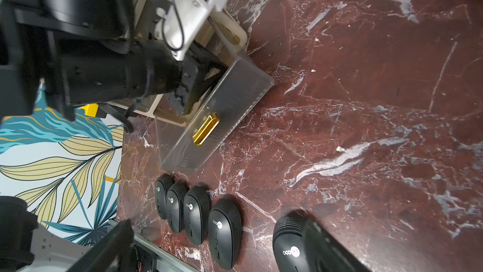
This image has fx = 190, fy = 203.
Width-wise, the mouse at pixel x=225, y=224 comes in at 56 mm.
Between the mice at pixel x=197, y=198 and the mouse at pixel x=225, y=224, the distance is 78 mm.
In camera coordinates, the mouse at pixel x=225, y=224 has a depth of 291 mm.
